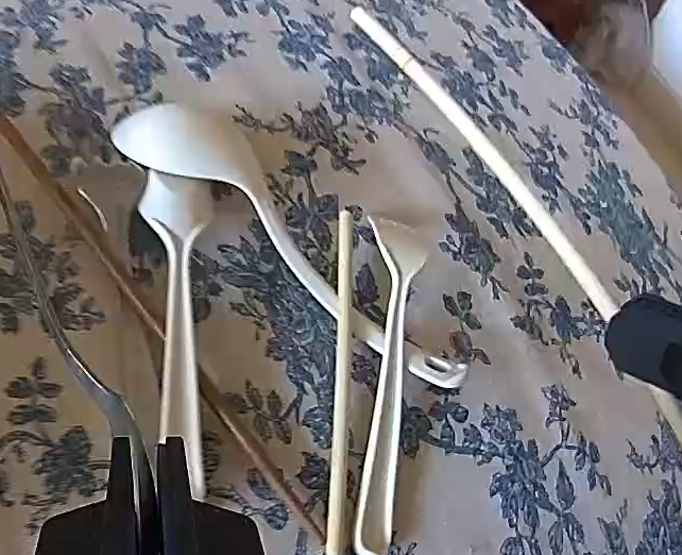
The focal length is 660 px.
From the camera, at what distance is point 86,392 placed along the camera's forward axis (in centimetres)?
19.7

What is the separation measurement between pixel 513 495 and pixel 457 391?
4.7cm

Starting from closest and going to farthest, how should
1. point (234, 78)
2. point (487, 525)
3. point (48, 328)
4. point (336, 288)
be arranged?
point (48, 328) < point (487, 525) < point (336, 288) < point (234, 78)

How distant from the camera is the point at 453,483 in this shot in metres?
0.233

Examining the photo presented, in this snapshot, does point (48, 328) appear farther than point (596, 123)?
No

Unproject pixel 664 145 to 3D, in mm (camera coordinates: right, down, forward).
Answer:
(943, -362, 1673)

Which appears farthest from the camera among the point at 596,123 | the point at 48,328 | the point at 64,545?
the point at 596,123

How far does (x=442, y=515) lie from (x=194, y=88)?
0.216m

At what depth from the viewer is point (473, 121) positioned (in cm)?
36.7

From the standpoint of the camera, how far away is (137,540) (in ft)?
0.285

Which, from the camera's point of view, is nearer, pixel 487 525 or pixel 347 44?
pixel 487 525

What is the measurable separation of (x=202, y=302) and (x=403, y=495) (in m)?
0.101

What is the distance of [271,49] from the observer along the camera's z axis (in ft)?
1.103

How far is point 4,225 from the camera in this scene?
21.9 centimetres

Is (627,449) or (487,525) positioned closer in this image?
(487,525)

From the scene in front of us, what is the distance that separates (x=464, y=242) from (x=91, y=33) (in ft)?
0.685

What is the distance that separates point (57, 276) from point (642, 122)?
1.796 meters

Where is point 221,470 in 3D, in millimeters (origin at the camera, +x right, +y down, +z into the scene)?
(-37, 62, 202)

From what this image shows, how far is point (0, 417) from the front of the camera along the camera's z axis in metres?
0.180

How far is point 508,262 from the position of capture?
0.310m

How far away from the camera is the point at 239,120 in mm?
295

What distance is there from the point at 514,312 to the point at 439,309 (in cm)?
4.2

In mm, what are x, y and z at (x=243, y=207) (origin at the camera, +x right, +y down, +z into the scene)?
(-39, -29, 266)
